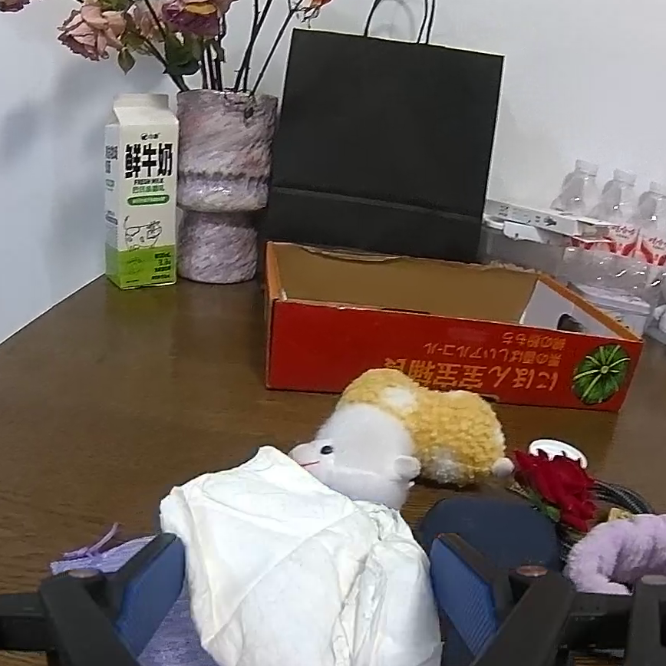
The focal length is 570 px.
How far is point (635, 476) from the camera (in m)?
0.375
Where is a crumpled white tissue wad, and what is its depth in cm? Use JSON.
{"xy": [304, 577], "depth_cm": 13.7}
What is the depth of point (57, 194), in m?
0.763
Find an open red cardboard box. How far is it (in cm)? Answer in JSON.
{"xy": [436, 362], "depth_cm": 43.5}
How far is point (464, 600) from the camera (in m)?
0.116
